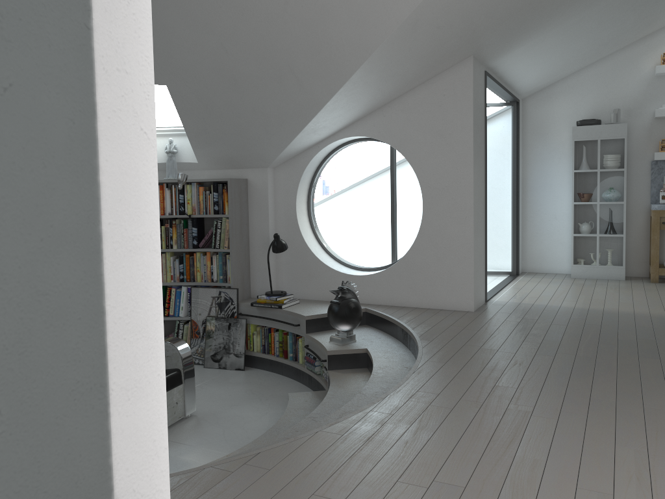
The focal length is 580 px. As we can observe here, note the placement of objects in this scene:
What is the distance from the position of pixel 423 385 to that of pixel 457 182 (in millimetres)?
2621

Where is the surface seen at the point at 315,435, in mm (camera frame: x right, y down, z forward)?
(-84, 984, 2794)

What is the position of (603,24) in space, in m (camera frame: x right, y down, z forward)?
(2.90, -2.22, 6.15)

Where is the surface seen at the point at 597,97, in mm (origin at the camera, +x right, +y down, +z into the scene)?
(3551, -1798, 7705)

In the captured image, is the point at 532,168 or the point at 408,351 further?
the point at 532,168

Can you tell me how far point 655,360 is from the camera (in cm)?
391

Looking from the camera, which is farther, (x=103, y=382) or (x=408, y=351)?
(x=408, y=351)

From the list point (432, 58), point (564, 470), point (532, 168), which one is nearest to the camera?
point (564, 470)

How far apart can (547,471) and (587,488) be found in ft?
0.58

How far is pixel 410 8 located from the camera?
4.01 metres

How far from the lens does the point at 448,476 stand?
2.36 m

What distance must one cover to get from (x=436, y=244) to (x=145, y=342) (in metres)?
4.72

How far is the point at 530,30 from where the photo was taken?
5425 mm

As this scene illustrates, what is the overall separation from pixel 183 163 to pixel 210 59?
1.87 m

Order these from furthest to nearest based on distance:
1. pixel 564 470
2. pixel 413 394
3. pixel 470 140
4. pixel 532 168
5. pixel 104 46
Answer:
pixel 532 168
pixel 470 140
pixel 413 394
pixel 564 470
pixel 104 46

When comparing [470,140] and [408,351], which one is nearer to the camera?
[408,351]

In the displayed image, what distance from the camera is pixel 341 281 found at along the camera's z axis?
6.23m

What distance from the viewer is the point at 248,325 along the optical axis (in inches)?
248

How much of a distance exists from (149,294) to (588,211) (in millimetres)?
29542

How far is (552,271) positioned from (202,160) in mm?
5025

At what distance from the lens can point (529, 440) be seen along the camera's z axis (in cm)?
269

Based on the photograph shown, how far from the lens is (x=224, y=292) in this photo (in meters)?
6.30

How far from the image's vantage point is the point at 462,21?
14.9 feet
